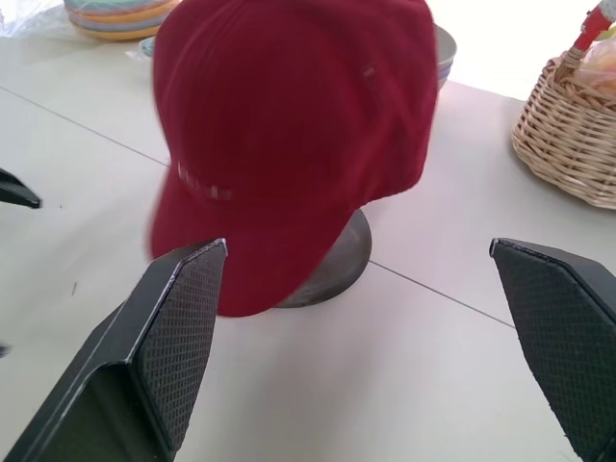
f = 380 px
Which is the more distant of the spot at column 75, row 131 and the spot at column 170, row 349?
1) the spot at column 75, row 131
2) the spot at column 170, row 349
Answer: 1) the spot at column 75, row 131
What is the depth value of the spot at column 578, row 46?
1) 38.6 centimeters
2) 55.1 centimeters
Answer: 1) 38.6 centimeters
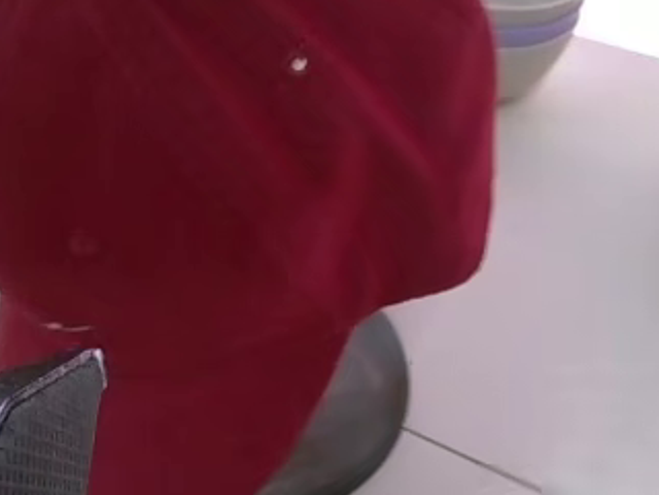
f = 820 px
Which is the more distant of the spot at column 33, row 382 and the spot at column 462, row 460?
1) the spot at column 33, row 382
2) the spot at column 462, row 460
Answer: 2) the spot at column 462, row 460
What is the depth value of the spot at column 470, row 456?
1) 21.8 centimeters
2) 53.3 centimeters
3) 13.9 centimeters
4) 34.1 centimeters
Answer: 4) 34.1 centimeters
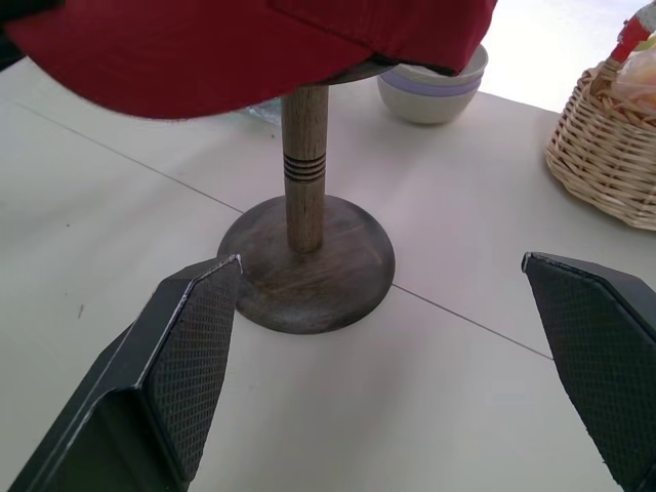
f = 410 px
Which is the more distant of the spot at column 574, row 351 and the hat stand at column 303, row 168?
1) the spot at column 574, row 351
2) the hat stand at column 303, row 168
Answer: 2) the hat stand at column 303, row 168
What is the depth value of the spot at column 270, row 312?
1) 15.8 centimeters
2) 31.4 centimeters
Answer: 2) 31.4 centimeters
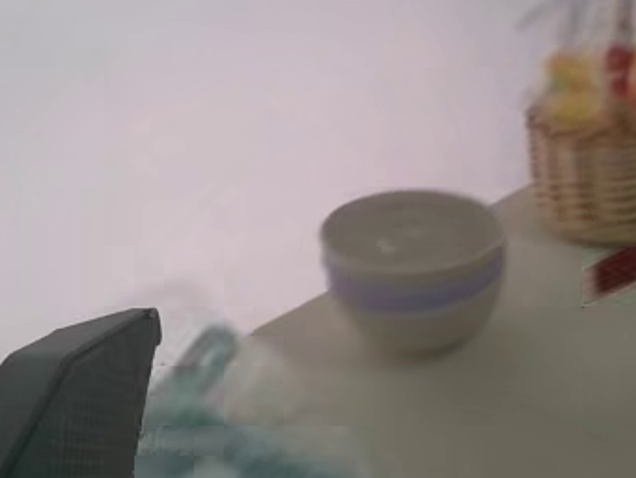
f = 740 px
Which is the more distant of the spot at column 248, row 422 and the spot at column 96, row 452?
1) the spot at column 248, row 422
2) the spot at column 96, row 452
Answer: 1) the spot at column 248, row 422
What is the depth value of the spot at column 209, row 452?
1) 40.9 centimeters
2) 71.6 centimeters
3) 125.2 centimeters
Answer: 1) 40.9 centimeters
